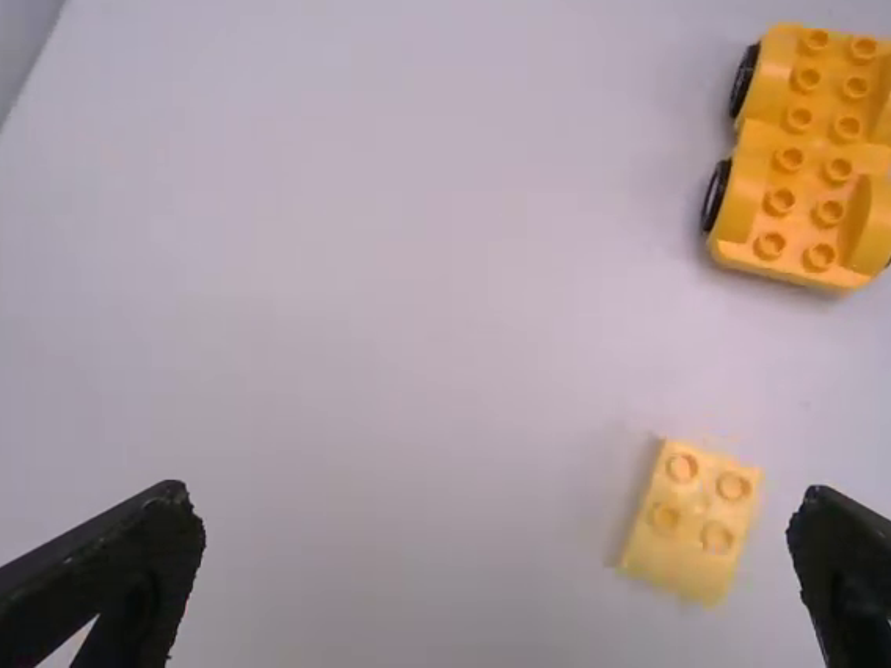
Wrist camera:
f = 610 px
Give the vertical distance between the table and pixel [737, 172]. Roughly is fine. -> 30 mm
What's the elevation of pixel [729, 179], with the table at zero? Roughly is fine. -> 29 mm
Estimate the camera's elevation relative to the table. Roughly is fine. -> 226 mm
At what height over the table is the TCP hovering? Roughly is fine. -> 127 mm
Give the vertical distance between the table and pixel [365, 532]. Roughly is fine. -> 0 mm
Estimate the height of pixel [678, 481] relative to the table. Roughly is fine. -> 20 mm
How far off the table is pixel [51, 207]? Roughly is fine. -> 0 mm
